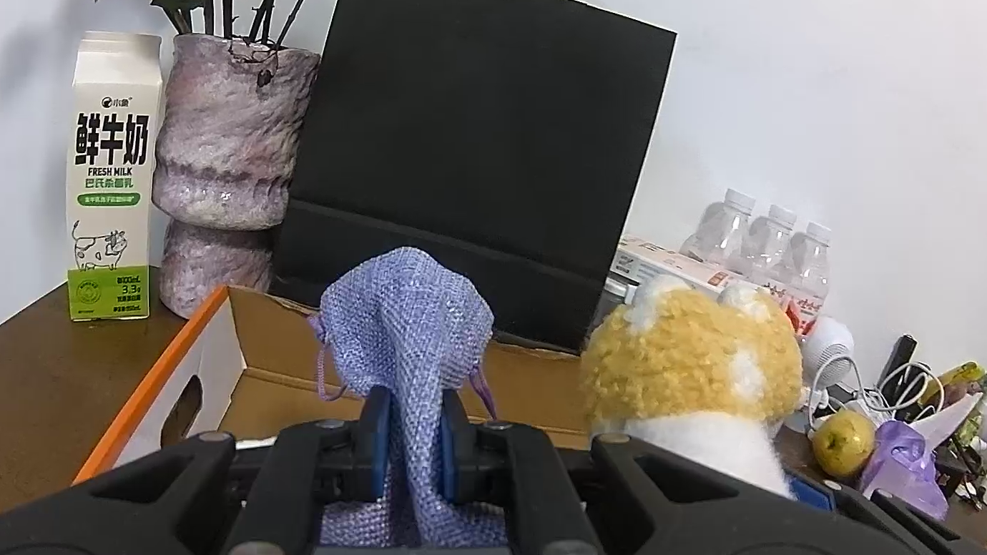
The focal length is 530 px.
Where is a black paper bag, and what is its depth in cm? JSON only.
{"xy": [478, 126], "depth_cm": 38.3}
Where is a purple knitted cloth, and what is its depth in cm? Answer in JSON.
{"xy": [407, 326], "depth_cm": 15.9}
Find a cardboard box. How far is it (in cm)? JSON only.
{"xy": [239, 371], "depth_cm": 38.1}
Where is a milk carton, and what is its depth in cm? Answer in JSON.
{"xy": [116, 67], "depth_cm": 34.5}
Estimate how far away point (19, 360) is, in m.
0.317
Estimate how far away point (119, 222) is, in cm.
38.1
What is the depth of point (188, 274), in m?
0.431
